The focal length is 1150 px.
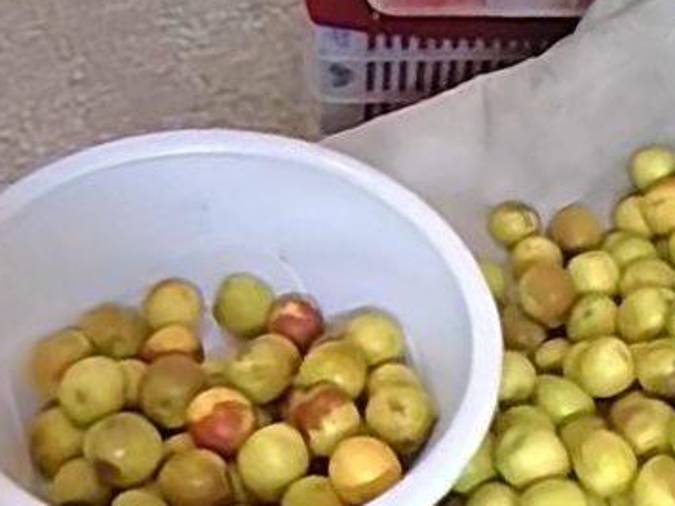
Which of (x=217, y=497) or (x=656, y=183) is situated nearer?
(x=217, y=497)

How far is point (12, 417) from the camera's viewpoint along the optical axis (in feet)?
2.125

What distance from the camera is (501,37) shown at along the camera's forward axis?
1.271 m

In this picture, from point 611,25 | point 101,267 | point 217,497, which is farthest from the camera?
point 611,25

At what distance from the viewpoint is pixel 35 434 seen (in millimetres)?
631

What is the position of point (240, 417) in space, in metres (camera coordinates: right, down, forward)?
(-0.050, 0.085, 0.609)

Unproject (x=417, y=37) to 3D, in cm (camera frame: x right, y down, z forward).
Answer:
(9.0, -24.4, 128.1)

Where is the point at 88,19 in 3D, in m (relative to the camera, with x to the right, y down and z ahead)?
(-0.362, -0.340, 1.679)

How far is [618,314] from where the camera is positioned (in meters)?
0.675

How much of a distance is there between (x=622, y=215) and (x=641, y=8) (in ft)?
0.519

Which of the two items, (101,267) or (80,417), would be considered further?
(101,267)

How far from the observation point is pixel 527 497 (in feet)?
1.845

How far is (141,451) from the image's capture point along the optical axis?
60.3 cm

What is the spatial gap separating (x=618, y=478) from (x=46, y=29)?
1.282 meters

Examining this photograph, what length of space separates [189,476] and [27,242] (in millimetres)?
169

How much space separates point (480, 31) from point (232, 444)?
2.545 feet

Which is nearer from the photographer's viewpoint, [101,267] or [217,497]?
[217,497]

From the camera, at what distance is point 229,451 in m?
0.608

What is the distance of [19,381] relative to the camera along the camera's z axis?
0.657 meters

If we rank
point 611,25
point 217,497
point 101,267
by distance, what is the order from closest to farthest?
point 217,497
point 101,267
point 611,25

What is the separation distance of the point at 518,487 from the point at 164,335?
228 mm

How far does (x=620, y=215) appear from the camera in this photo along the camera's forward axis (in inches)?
30.96

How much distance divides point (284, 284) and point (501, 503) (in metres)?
0.228
